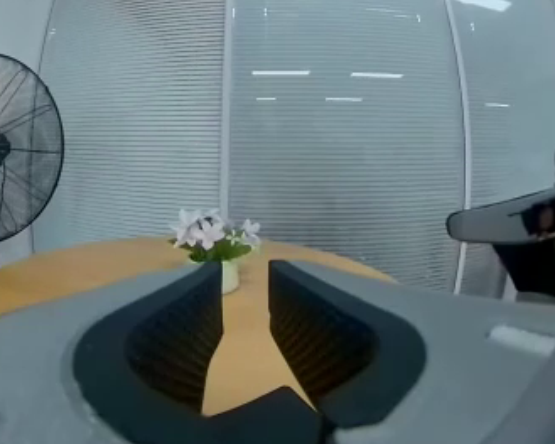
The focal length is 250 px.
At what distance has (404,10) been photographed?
877 mm

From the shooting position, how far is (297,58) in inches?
36.14

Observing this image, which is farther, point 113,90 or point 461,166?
point 461,166

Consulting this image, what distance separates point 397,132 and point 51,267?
130.4 centimetres

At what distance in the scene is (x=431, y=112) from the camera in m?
1.004

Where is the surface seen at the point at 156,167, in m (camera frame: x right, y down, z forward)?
(-0.520, -0.211, 1.003)

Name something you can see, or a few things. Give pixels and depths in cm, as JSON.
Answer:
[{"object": "small flower pot", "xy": [220, 247], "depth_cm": 54.8}]

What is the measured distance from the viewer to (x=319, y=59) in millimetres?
924

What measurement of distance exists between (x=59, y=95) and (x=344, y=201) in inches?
57.80

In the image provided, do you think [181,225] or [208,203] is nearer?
[181,225]

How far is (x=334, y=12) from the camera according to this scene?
2.853ft

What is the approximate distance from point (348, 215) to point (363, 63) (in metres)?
0.661

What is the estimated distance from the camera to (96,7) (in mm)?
782

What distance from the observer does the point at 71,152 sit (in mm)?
967

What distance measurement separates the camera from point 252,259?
0.792 metres

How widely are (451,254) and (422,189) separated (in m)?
0.365

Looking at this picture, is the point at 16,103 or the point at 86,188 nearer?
the point at 16,103

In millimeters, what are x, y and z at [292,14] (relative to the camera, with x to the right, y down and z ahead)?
(92, -885, 864)
